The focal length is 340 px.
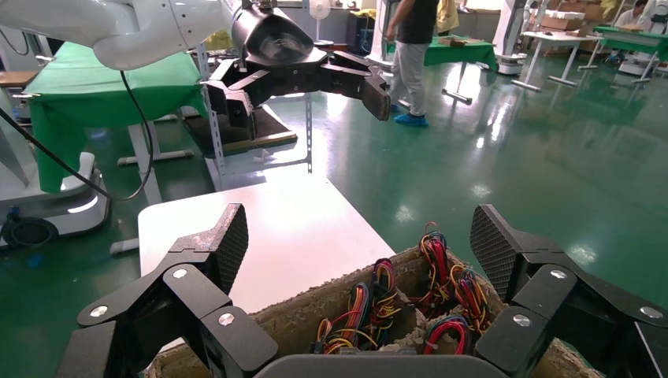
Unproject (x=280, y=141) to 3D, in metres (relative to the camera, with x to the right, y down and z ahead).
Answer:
(-0.284, -0.262, 1.754)

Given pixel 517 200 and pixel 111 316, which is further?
pixel 517 200

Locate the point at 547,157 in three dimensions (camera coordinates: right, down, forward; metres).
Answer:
(1.592, -0.269, 2.580)

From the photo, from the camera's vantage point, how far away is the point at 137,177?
2.235 metres

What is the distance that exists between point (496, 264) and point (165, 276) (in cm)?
10.9

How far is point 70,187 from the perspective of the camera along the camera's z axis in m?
1.634

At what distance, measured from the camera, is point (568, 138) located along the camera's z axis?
9.329 ft

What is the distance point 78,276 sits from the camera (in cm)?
157.5

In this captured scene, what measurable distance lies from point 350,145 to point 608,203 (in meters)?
1.741

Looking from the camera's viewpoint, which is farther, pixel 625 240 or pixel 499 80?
pixel 499 80

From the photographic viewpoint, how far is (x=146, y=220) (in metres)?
0.939

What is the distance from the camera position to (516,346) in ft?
0.231

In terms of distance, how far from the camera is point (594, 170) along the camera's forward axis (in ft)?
7.983

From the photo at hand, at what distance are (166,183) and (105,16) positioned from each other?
193.2 centimetres

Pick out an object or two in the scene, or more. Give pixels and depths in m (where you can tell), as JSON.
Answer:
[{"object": "wire bundles", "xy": [358, 309]}, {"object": "person", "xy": [414, 48], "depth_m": 2.674}]

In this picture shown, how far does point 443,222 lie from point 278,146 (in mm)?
991

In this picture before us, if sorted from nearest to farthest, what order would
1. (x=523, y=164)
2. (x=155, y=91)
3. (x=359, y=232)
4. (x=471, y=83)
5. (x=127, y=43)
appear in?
(x=127, y=43)
(x=359, y=232)
(x=155, y=91)
(x=523, y=164)
(x=471, y=83)

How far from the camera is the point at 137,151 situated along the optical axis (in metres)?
1.443
